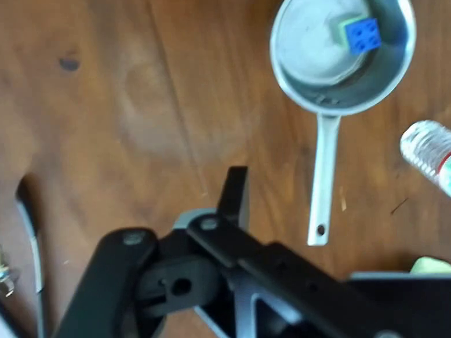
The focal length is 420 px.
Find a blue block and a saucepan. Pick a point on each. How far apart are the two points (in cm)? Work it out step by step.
Blue block: pixel (363, 35), depth ≈ 48.6 cm
Saucepan: pixel (324, 94), depth ≈ 50.3 cm
Gap across the image ≈ 7.8 cm
Depth gap = 50.3 - 48.6 = 1.7 cm
Distance = √(gap across the image² + depth gap²) = √(7.8² + 1.7²) = 8.0 cm
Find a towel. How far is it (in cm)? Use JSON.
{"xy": [433, 266], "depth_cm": 67.4}
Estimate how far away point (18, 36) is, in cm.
43.1
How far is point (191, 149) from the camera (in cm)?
51.9
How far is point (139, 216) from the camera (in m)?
0.534
